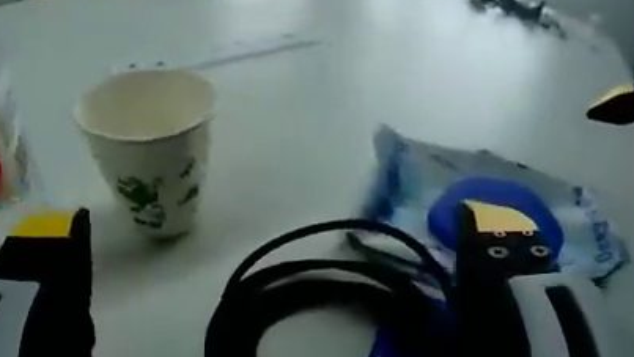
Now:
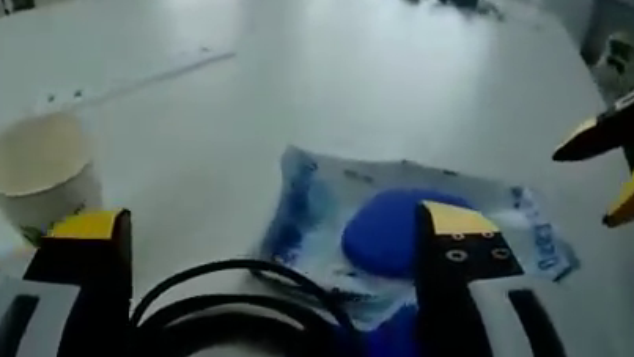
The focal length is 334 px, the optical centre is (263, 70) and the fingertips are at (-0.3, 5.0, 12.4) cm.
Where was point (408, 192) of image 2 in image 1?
[485, 181]
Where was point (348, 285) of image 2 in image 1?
[436, 257]
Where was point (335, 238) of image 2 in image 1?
[422, 215]
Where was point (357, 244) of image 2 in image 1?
[442, 222]
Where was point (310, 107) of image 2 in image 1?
[391, 97]
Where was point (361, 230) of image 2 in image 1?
[445, 210]
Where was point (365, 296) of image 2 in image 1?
[449, 270]
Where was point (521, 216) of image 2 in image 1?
[581, 213]
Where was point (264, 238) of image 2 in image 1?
[364, 206]
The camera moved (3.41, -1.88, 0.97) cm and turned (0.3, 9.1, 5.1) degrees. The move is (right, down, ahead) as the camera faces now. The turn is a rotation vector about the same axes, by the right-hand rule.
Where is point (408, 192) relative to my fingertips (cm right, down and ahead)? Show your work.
Match in image 1: (485, 181)
Lens distortion: large, but it has little effect on this depth
Corrected for the turn = (485, 181) rotated by (-0.3, -9.1, -5.1) degrees = (424, 157)
Parallax in y = 157 - 192 = -35 px
Pixels from centre = 157 - 70 = 87 px
Depth = (focal length * move down - pixels from centre * move ahead) / parallax = (334 * (-1.88) - 87 * 0.97) / (-35) = (-627.92 - 84.39) / (-35) = -712.31 / (-35) = 20.4 cm
Right of the camera ≈ 9.9 cm
Down from the camera ≈ 8.4 cm
Offset = (right, down, depth) - fingertips = (9.9, 8.4, 20.4) - (-0.3, 5.0, 12.4) = (10.2, 3.4, 8.0) cm
Between the fingers? no
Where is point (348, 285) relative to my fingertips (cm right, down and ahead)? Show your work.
Match in image 1: (436, 257)
Lens distortion: large, but it has little effect on this depth
Corrected for the turn = (436, 257) rotated by (-0.3, -9.1, -5.1) degrees = (388, 234)
Parallax in y = 234 - 285 = -51 px
Pixels from centre = 234 - 70 = 164 px
Depth = (focal length * move down - pixels from centre * move ahead) / parallax = (334 * (-1.88) - 164 * 0.97) / (-51) = (-627.92 - 159.08) / (-51) = -787 / (-51) = 15.4 cm
Right of the camera ≈ 4.7 cm
Down from the camera ≈ 12.0 cm
Offset = (right, down, depth) - fingertips = (4.7, 12.0, 15.4) - (-0.3, 5.0, 12.4) = (5.0, 7.0, 3.0) cm
Between the fingers? no
